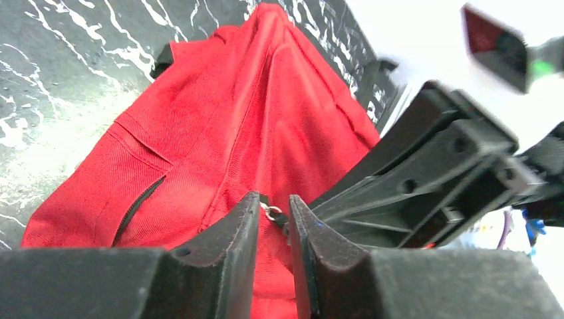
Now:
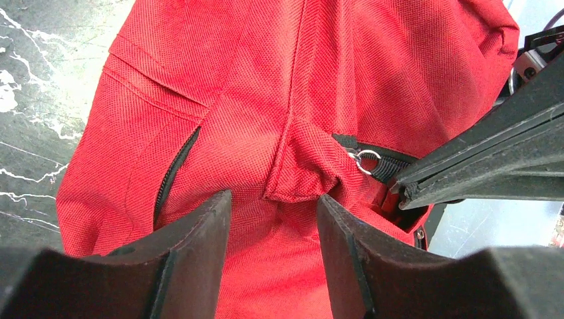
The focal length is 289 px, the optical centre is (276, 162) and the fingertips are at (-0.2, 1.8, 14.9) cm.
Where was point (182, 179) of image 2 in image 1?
[145, 207]
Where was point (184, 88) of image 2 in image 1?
[161, 151]
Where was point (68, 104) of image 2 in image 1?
[59, 151]
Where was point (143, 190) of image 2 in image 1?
[114, 212]
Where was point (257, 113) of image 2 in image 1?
[204, 173]
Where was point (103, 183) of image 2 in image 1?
[84, 203]
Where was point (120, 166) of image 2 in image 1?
[100, 193]
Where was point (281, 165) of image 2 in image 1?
[215, 207]
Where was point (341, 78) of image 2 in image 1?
[262, 160]
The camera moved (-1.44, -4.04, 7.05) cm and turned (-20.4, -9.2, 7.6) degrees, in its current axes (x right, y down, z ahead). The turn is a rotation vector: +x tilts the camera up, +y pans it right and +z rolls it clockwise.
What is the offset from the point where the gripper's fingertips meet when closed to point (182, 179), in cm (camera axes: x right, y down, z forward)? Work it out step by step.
In image 1: (145, 207)
Lens distortion: small
Without the rotation = (145, 207) rotated by (20.4, 9.2, -7.6) degrees = (198, 117)
Parallax in y = 117 - 179 = -62 px
Pixels from centre = 117 - 162 = -45 px
Depth = (focal length * move down - pixels from centre * move ahead) / parallax = (289 * (-4.04) - (-45) * 7.05) / (-62) = (-1167.56 - (-317.25)) / (-62) = -850.31 / (-62) = 13.7 cm
Right of the camera = (x - centre x) * depth / focal length = (182 - 276) * 13.7 / 289 = -4.5 cm
Down from the camera = (y - centre y) * depth / focal length = (179 - 162) * 13.7 / 289 = 0.8 cm
From the fingertips = (right, down, depth) - fingertips = (-4.5, 0.8, 13.7) - (-0.2, 1.8, 14.9) = (-4.3, -1.0, -1.2) cm
Would the fingertips close on that exact spot? maybe
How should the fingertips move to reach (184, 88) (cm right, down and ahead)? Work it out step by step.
In image 1: (161, 151)
Lens distortion: small
Without the rotation = (161, 151) rotated by (20.4, 9.2, -7.6) degrees = (199, 59)
Parallax in y = 59 - 88 = -29 px
Pixels from centre = 59 - 162 = -103 px
Depth = (focal length * move down - pixels from centre * move ahead) / parallax = (289 * (-4.04) - (-103) * 7.05) / (-29) = (-1167.56 - (-726.15)) / (-29) = -441.41 / (-29) = 15.2 cm
Right of the camera = (x - centre x) * depth / focal length = (184 - 276) * 15.2 / 289 = -4.8 cm
Down from the camera = (y - centre y) * depth / focal length = (88 - 162) * 15.2 / 289 = -3.9 cm
From the fingertips = (right, down, depth) - fingertips = (-4.8, -3.9, 15.2) - (-0.2, 1.8, 14.9) = (-4.6, -5.7, 0.3) cm
Would the fingertips close on that exact spot? no
